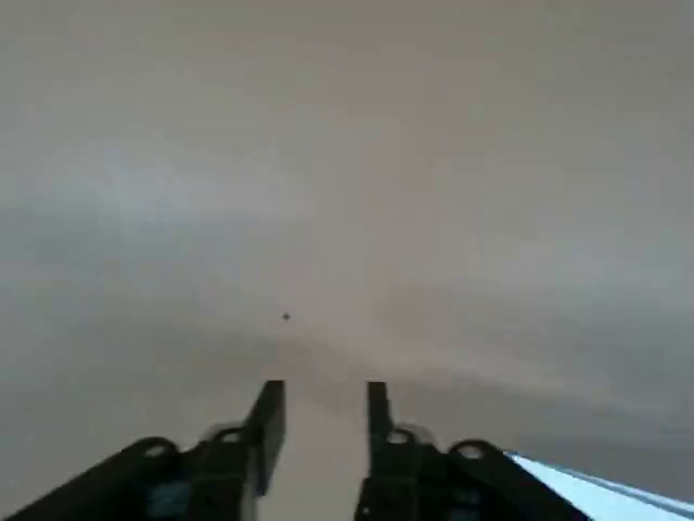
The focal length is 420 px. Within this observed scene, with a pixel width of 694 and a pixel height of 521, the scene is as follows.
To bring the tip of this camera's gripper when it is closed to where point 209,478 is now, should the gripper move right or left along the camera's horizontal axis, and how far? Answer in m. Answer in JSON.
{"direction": "left", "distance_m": 0.020}

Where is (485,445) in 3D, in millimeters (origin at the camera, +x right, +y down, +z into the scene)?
(33, 44, 103)

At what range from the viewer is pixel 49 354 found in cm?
24.4

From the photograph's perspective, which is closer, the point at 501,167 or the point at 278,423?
the point at 278,423

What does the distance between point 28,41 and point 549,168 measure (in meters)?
0.30

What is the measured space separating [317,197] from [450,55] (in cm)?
10.4

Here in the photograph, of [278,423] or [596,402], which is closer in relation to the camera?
[278,423]

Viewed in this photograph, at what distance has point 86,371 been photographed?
243 millimetres

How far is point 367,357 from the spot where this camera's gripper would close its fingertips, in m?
0.08

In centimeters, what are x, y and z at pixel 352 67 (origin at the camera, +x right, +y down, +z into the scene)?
(0.2, -10.8, 22.9)

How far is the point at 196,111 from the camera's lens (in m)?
0.24

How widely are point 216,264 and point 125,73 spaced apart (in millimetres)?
122

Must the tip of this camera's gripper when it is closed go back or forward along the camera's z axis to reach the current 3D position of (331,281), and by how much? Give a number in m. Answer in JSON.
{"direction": "forward", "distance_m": 0.075}

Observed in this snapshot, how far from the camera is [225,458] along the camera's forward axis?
3.90 inches

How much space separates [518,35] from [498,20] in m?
0.01

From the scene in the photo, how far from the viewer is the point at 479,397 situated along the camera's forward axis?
0.23 m

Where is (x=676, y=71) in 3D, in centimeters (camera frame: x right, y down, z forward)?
(16.9, -10.1, 21.6)

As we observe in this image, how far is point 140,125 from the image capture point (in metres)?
0.24

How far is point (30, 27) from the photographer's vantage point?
0.24m

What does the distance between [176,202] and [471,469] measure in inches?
8.14

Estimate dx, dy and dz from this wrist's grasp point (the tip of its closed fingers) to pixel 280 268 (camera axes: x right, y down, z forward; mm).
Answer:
(-30, -49, 77)

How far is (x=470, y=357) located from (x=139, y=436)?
19.3cm

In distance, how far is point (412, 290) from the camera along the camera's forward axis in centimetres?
22.8

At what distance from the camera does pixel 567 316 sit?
0.22 meters
